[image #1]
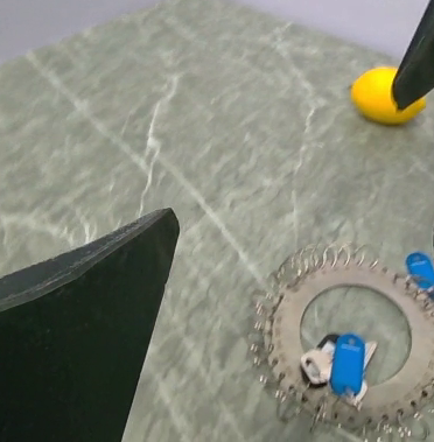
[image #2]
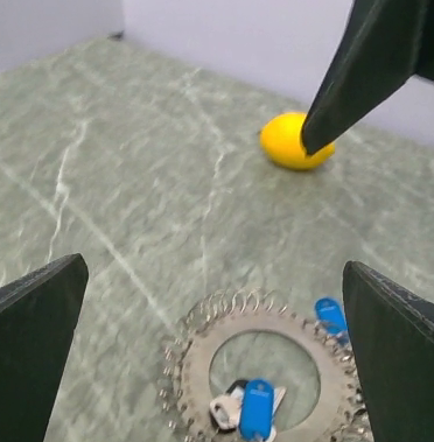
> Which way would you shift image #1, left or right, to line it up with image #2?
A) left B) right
A)
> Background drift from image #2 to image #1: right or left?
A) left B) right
B)
